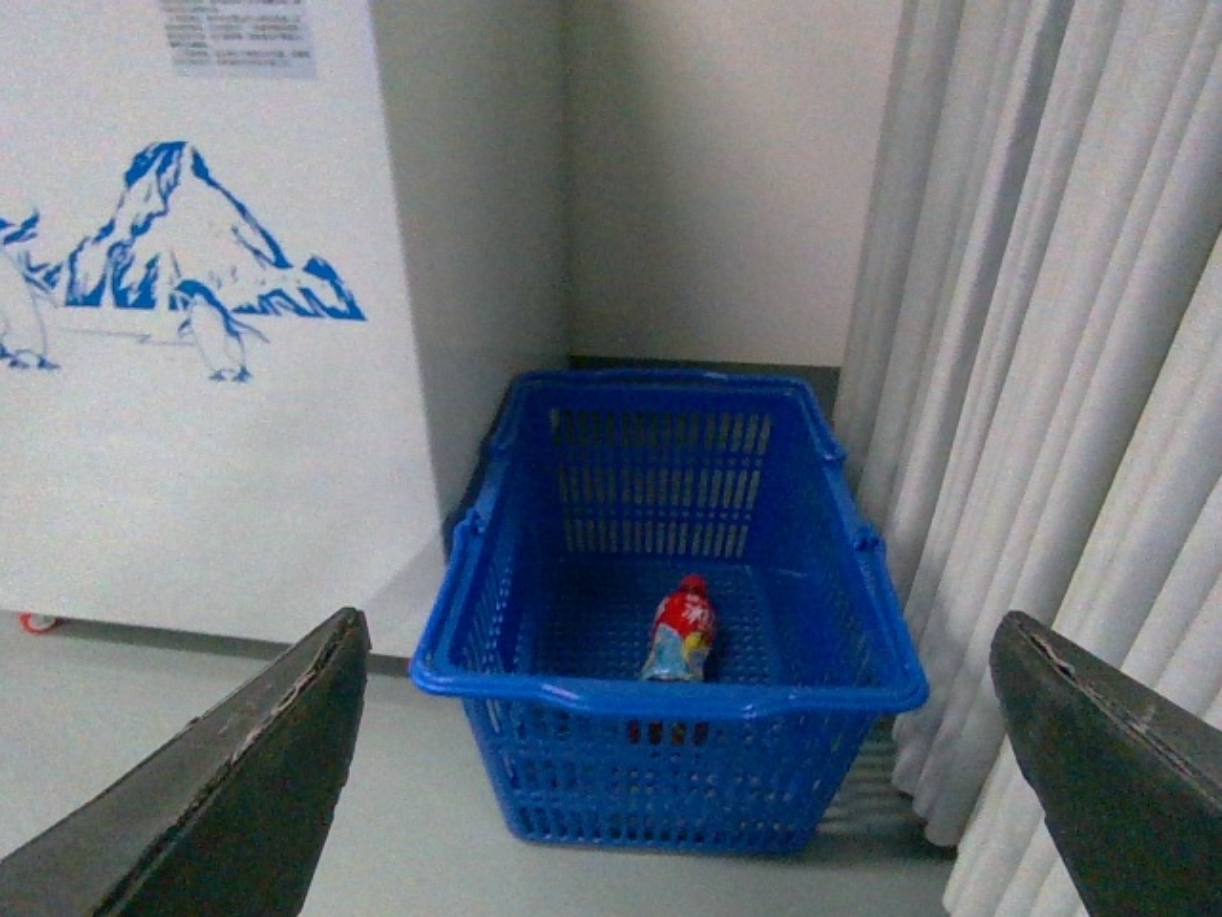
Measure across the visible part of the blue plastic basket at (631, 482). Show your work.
True size ≈ 32.9 cm
Opposite edges: (440, 598), (901, 622)
Size in the image = √((901 − 440)² + (622 − 598)²) = 462 px
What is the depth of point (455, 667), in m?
0.523
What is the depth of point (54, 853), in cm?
6.2
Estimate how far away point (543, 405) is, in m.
0.826
